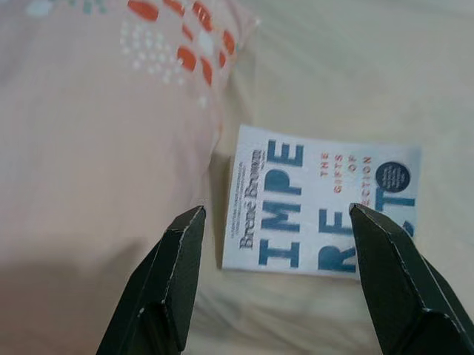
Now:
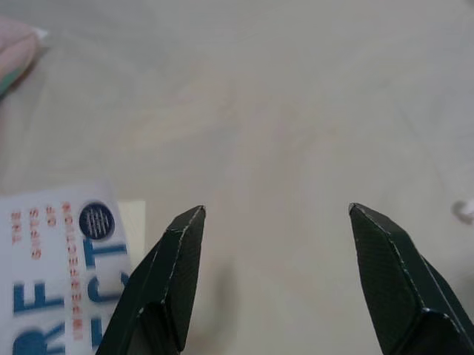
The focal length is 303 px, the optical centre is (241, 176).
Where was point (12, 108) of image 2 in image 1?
[237, 76]
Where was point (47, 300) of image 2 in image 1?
[342, 227]
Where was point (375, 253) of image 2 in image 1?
on the gripper
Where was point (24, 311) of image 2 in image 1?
[326, 232]
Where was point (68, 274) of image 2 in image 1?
hidden
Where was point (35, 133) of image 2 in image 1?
[261, 101]
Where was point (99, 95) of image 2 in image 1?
[303, 82]
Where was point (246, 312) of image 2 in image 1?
out of view
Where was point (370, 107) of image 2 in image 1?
out of view
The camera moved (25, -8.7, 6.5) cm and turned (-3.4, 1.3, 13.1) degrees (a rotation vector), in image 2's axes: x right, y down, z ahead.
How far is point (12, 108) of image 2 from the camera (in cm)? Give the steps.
Match in image 1: (237, 76)
Lens distortion: small
Corrected for the turn = (237, 76) rotated by (3.4, -1.3, -13.1) degrees = (205, 60)
Shift in x = 205 − 12 = 193 px
Pixels from centre = 205 − 241 = -36 px
Depth = (focal length × move right − pixels from centre × move ahead) ÷ shift = (303 × 25 − (-36) × 6.5) ÷ 193 = (7575 − (-234)) ÷ 193 = 7809 ÷ 193 = 40.5 cm
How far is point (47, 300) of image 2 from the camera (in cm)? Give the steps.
Match in image 1: (342, 227)
Lens distortion: small
Corrected for the turn = (342, 227) rotated by (3.4, -1.3, -13.1) degrees = (341, 185)
Shift in x = 341 − 47 = 294 px
Pixels from centre = 341 − 241 = 100 px
Depth = (focal length × move right − pixels from centre × move ahead) ÷ shift = (303 × 25 − 100 × 6.5) ÷ 294 = (7575 − 650) ÷ 294 = 6925 ÷ 294 = 23.6 cm
